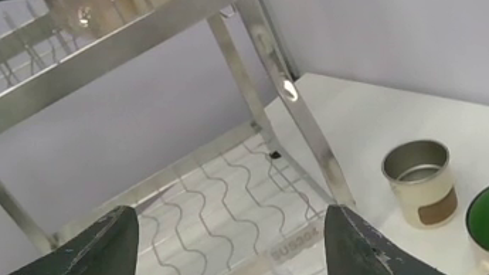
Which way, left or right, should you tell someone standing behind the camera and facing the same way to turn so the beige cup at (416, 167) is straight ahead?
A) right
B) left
A
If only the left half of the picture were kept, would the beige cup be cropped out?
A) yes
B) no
A
